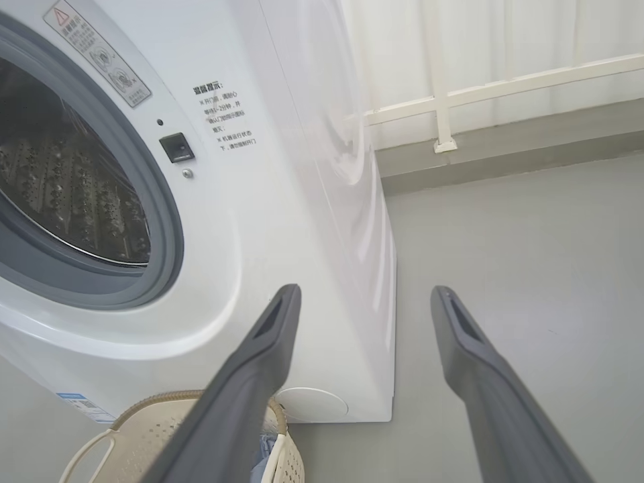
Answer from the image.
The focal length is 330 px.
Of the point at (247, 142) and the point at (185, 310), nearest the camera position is the point at (247, 142).
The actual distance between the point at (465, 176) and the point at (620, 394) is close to 65 centimeters.
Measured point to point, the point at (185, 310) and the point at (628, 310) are 66 centimeters apart.
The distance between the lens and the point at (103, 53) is 24 centimeters.
